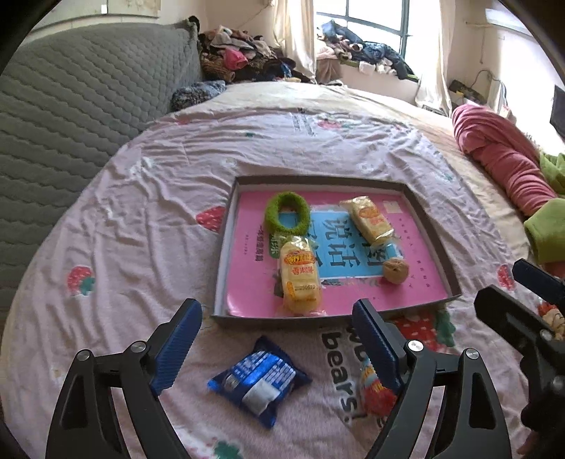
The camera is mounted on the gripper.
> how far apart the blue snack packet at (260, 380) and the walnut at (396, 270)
19.3 centimetres.
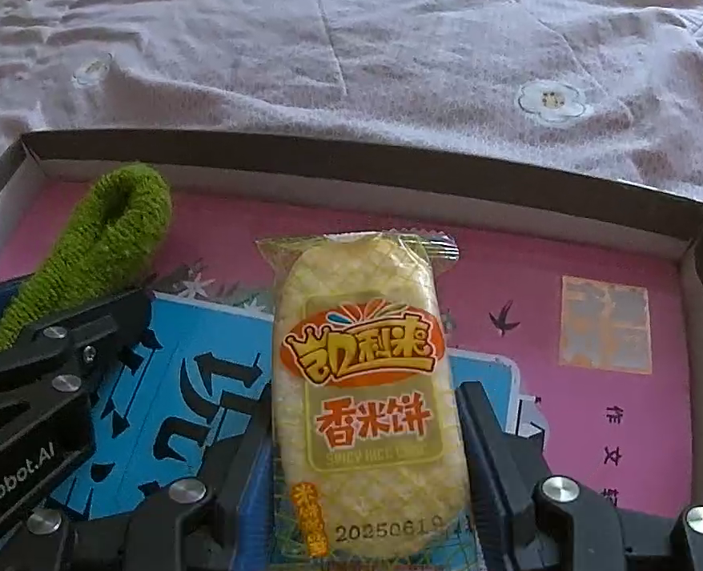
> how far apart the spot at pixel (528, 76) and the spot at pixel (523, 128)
4.1 centimetres.
